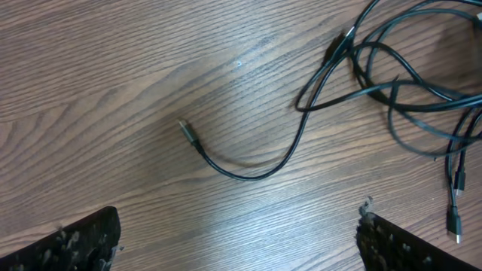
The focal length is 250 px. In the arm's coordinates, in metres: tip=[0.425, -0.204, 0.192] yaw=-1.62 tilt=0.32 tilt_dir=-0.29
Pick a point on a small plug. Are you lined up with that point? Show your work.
Small plug: at (454, 221)
Going straight down, the gripper lands at: (228, 139)
Gap right in the picture ≈ 0.306 m
Gap up in the picture ≈ -0.112 m
Picture right, in the arm's axes = (cos(yaw), sin(yaw)) = (cos(-1.62), sin(-1.62)) = (-0.049, -0.999)
Picture up, in the arm's axes = (-sin(yaw), cos(yaw)) = (0.999, -0.049)
Move = gap right * picture right + gap up * picture up = 0.306 * (-0.049, -0.999) + (-0.112) * (0.999, -0.049) = (-0.127, -0.300) m
New position = tip + move = (0.425, -0.204) + (-0.127, -0.300) = (0.298, -0.504) m
Distance to move = sqrt((-0.127)^2 + (-0.300)^2) = 0.326 m
Lined up (within 0.02 m)? 0.326 >= 0.02, so no
